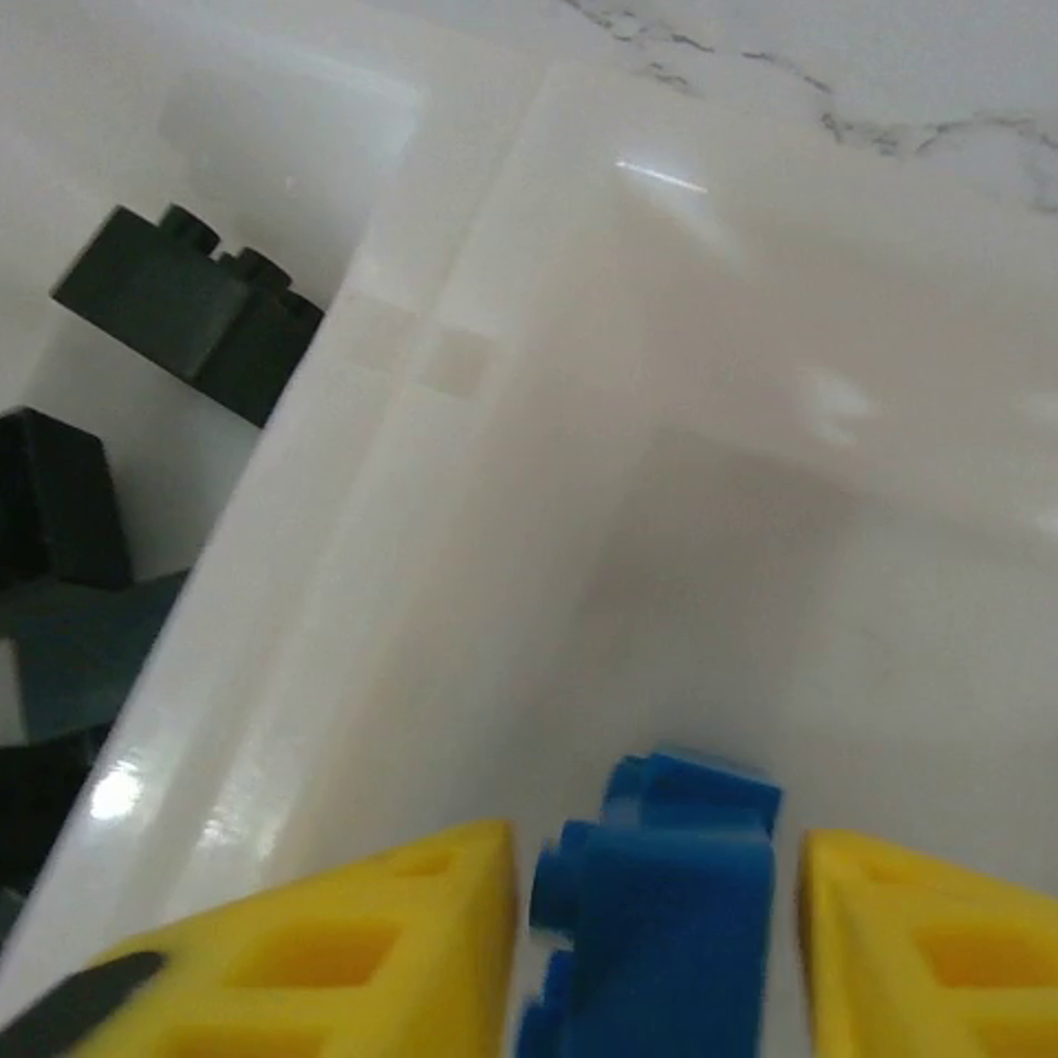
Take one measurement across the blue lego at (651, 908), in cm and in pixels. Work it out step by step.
Real size ~ 2.3 cm
Opposite edges: (532, 899), (767, 918)
Size in pixels = sqrt((767 - 532)**2 + (918 - 899)**2) = 236 px
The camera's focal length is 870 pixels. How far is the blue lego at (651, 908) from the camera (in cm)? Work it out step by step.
Distance from the camera = focal length * real size / size in pixels = 870 * 2.3 / 236 = 8.5 cm
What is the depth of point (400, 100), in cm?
9.2
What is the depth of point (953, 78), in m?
0.17
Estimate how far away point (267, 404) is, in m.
0.15
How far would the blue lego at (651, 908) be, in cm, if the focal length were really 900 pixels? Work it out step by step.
Distance from the camera = focal length * real size / size in pixels = 900 * 2.3 / 236 = 8.8 cm
